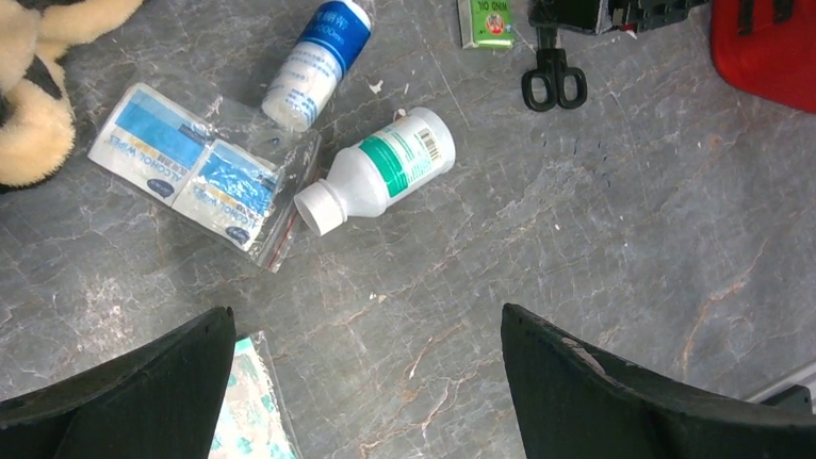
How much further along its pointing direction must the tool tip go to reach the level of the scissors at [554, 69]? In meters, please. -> 0.262 m
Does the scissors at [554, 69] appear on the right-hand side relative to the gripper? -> yes
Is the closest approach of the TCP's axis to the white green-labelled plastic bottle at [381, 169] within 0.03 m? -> no
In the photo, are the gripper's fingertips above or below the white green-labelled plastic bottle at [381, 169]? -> below
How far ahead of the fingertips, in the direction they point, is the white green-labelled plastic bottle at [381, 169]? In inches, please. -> 5.1 in
